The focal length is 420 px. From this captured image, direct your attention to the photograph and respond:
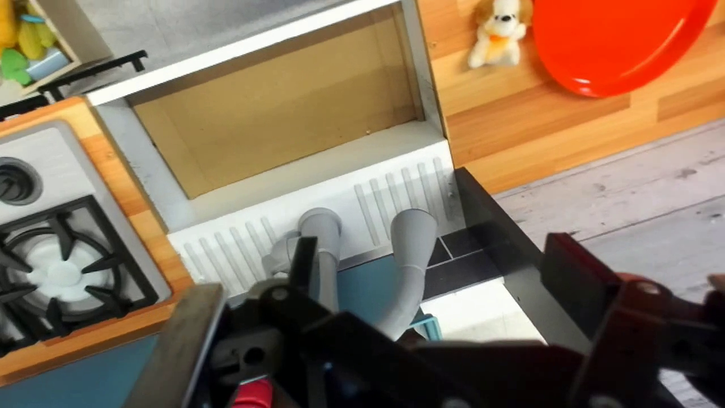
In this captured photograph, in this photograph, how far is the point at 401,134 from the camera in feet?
1.670

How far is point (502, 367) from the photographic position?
0.291 feet

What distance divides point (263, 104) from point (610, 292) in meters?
0.451

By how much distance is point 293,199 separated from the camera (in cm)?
46.4

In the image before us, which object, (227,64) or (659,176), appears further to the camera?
(227,64)

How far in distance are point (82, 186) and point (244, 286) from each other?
0.658 feet

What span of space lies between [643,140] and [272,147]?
1.442 feet

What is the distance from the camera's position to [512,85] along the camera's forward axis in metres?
0.431

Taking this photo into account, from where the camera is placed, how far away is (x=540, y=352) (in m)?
0.093

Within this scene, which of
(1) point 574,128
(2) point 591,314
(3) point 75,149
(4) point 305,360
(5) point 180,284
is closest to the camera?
(4) point 305,360

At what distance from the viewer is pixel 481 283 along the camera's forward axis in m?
0.413

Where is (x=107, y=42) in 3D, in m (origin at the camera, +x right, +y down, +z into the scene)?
(-0.555, -0.352, 0.909)

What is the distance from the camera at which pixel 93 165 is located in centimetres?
41.9

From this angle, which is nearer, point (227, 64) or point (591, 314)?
point (591, 314)

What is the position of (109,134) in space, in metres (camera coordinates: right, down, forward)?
(-0.255, -0.070, 0.420)

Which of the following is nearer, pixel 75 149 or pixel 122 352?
pixel 75 149

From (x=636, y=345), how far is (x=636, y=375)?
13 mm

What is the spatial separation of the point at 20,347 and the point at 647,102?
74.7 cm

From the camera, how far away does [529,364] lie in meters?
0.089

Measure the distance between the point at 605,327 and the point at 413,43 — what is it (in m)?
0.418

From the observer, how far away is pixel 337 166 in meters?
0.483

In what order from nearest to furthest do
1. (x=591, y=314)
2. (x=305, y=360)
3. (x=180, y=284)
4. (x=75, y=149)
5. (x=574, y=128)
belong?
(x=305, y=360) < (x=591, y=314) < (x=75, y=149) < (x=574, y=128) < (x=180, y=284)

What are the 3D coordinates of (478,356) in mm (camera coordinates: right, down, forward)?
(26, 34, 92)
